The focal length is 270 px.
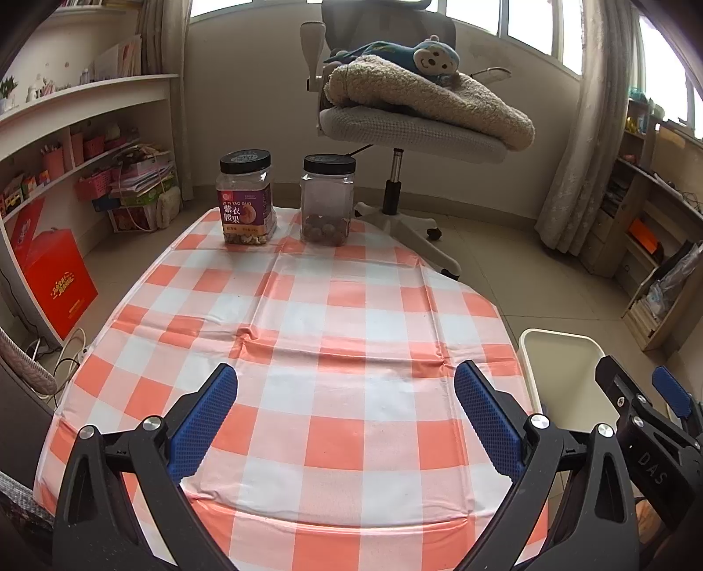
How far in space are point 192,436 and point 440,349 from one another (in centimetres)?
31.5

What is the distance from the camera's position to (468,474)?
206 millimetres

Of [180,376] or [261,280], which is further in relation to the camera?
[261,280]

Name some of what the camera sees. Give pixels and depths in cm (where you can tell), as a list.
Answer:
- clear black-lidded jar [327,200]
- purple-labelled nut jar [246,198]: 42.4 cm

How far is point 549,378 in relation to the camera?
40.6cm

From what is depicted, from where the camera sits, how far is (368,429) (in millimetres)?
248

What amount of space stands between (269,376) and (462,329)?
0.27 meters

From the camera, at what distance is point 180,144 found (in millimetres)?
1013

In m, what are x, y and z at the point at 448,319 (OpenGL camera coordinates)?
(0.149, -0.042, -0.374)

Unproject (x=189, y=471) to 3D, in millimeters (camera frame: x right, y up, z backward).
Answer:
(-48, -56, -59)

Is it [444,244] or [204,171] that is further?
[204,171]

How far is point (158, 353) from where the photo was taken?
0.935 feet

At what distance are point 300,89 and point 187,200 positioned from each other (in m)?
0.83

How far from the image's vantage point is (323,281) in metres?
0.42

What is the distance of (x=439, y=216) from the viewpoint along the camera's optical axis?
1316 millimetres

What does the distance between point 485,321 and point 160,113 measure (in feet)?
5.05

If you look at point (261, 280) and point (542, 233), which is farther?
point (542, 233)

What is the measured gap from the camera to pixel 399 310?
38.6cm
